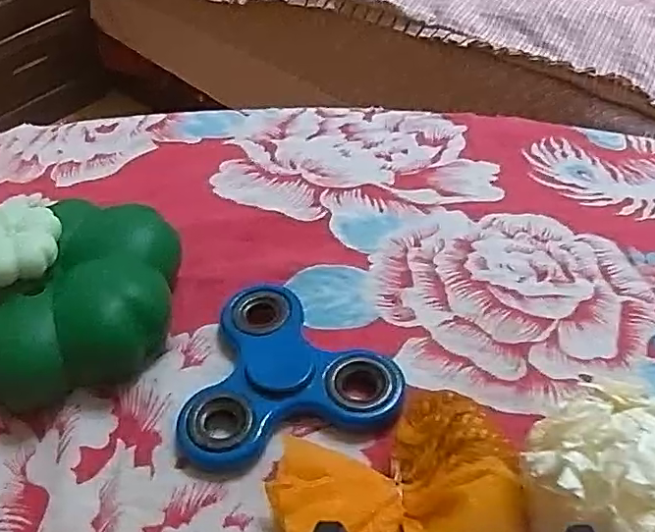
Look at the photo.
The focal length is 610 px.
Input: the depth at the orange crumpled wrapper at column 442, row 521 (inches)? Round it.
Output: 5 inches
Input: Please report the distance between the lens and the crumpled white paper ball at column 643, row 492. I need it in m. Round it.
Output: 0.12 meters
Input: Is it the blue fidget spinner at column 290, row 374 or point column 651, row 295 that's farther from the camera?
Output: point column 651, row 295
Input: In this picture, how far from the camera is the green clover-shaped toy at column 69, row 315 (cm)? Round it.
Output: 19 centimeters
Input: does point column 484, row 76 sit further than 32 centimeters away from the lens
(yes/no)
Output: yes
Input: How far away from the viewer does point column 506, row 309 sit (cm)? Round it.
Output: 22 centimeters
